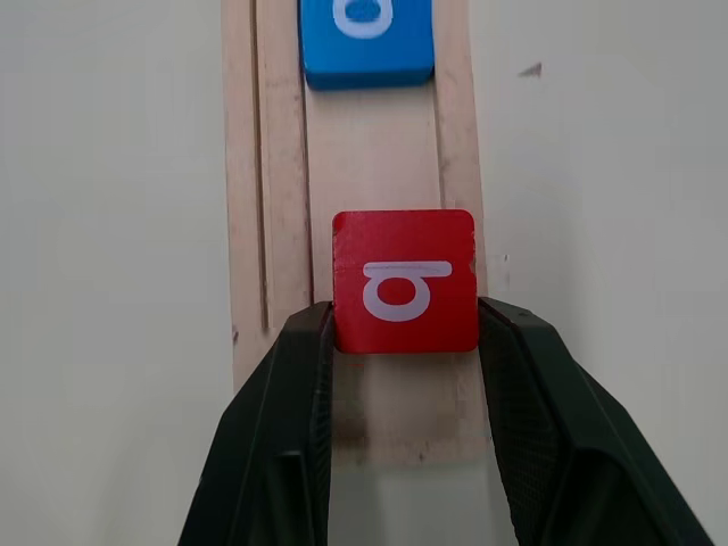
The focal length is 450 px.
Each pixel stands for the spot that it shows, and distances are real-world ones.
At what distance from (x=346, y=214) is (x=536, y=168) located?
0.225 feet

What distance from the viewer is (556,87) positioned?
0.434ft

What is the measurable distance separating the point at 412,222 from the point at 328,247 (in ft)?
0.101

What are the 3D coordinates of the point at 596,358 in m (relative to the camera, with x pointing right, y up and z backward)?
(0.070, -0.025, -0.131)

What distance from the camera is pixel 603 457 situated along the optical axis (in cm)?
5.8

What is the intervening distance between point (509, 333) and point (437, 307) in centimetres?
1.8

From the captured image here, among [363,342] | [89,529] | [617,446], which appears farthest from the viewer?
[89,529]

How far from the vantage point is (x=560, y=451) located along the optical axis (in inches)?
2.37

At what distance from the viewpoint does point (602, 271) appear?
0.133m

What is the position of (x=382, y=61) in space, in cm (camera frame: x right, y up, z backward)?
(0.6, 5.3, -11.1)

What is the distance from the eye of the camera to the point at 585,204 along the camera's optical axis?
0.133 meters

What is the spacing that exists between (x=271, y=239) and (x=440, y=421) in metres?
0.063

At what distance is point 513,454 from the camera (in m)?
0.074

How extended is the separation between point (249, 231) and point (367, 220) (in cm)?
4.0

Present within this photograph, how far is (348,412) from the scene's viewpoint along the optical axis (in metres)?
0.112

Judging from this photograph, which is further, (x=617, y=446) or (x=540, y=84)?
(x=540, y=84)

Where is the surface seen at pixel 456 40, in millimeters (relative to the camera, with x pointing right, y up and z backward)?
(27, 64, -123)

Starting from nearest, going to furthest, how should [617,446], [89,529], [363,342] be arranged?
[617,446] < [363,342] < [89,529]

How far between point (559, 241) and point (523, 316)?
0.059 meters

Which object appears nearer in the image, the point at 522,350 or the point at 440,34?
the point at 522,350

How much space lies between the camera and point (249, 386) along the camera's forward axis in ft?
0.225

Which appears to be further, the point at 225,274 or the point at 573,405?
the point at 225,274

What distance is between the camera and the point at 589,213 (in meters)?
0.133
